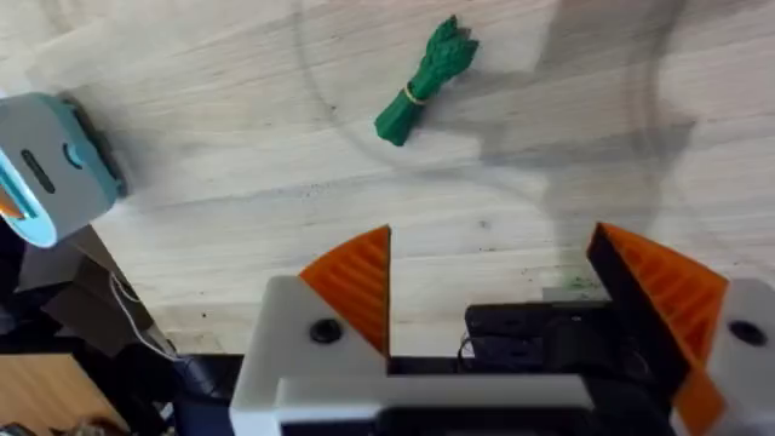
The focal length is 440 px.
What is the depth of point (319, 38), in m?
0.343
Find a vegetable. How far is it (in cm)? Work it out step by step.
Position in the image: (426, 80)
Endpoints: (390, 141), (464, 28)
Span in the image = √((464 - 390)² + (141 - 28)²) = 135 px
Real span ≈ 9.6 cm
Depth = focal length · real span / span in the image = 440 · 9.6 / 135 = 31.3 cm
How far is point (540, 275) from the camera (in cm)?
39.2
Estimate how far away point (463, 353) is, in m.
0.465
